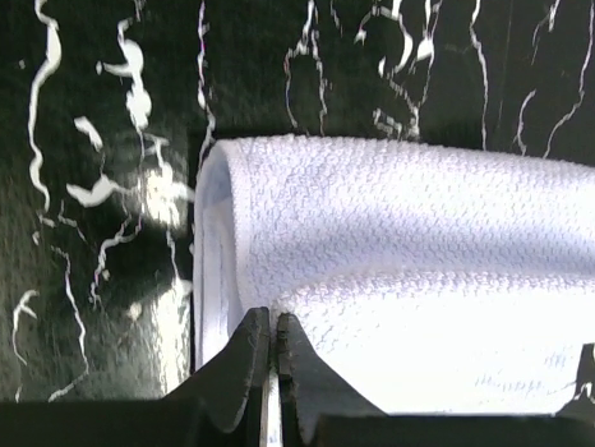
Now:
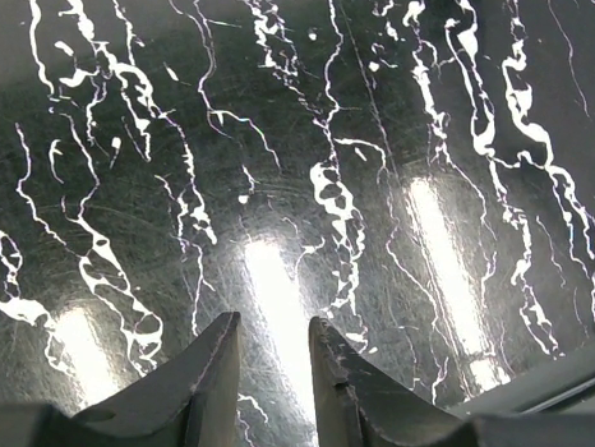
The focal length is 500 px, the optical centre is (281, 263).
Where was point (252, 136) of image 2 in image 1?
hidden
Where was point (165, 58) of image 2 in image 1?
hidden
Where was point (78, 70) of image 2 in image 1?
[104, 179]
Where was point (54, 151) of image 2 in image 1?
[23, 309]
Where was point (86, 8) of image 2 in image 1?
[148, 70]
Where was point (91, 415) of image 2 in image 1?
on the gripper
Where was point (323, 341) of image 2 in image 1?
on the gripper
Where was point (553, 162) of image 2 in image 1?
out of view
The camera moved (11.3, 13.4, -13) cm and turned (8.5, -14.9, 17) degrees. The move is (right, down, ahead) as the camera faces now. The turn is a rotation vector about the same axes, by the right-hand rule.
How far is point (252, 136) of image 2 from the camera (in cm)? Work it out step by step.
Match in image 1: hidden, so can't triangulate
Depth: about 34.1 cm
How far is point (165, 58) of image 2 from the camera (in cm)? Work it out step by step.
Match in image 1: hidden, so can't triangulate
Depth: about 33.0 cm
